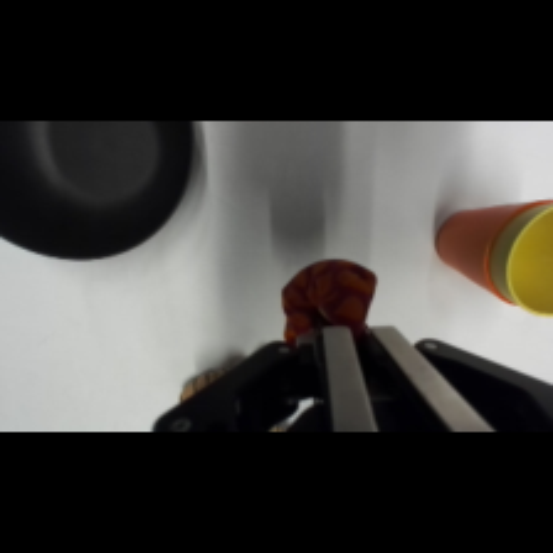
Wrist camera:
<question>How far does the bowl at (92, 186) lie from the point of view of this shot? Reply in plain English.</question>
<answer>The bowl at (92, 186) appears at a camera distance of 0.261 meters.</answer>
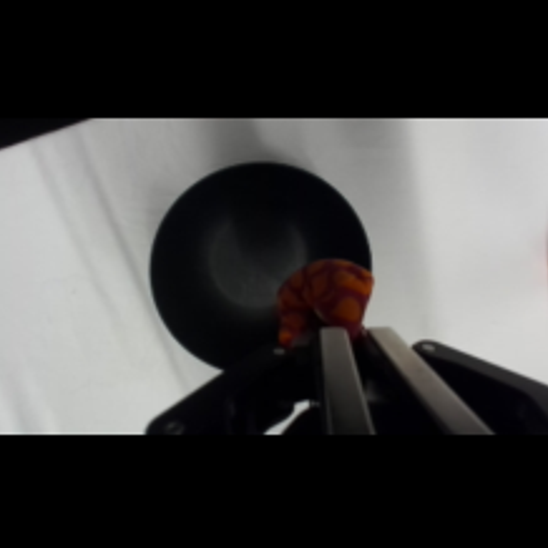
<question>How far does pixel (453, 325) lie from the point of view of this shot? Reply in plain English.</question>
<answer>Pixel (453, 325) appears at a camera distance of 0.344 meters.</answer>
